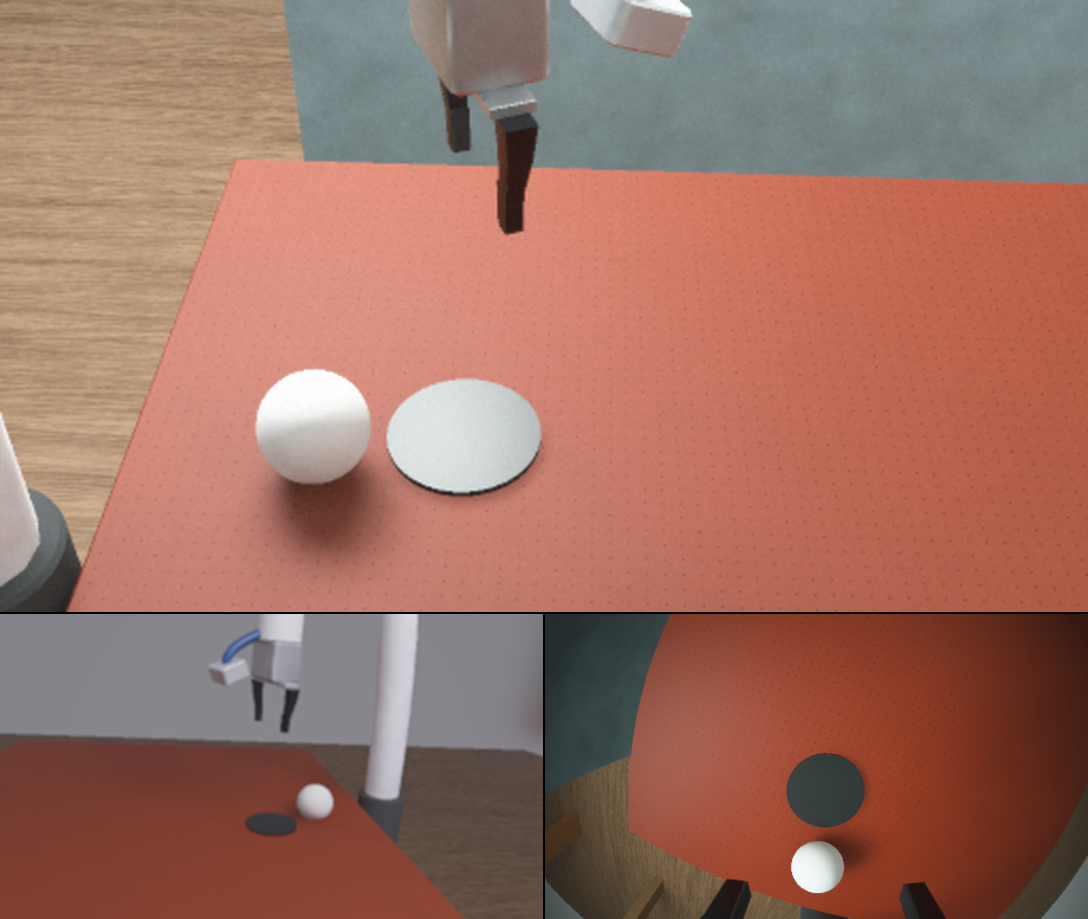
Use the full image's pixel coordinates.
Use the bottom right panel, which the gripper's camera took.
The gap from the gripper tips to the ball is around 14.1cm.
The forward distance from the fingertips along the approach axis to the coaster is 16.6cm.
